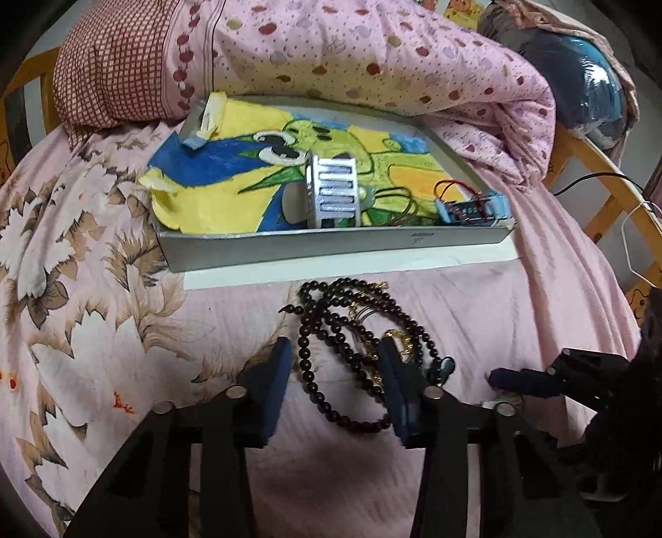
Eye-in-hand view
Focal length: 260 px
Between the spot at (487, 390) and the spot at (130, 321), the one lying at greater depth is the spot at (487, 390).
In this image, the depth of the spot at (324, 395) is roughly 11.5 centimeters.
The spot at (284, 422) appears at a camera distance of 10.5 centimeters.
